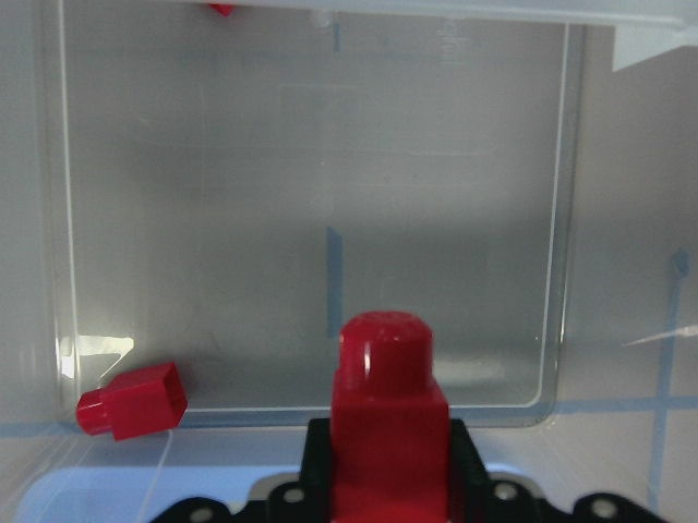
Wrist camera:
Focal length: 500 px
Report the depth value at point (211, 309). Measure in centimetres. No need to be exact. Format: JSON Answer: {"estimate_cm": 32}
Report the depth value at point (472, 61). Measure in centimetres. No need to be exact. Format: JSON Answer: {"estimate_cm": 31}
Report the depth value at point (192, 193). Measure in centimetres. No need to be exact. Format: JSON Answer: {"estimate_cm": 31}
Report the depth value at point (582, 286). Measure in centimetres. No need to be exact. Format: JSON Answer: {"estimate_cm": 34}
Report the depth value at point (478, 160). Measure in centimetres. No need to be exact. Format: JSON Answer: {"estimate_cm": 32}
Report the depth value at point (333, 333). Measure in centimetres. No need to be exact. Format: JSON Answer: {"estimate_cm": 33}
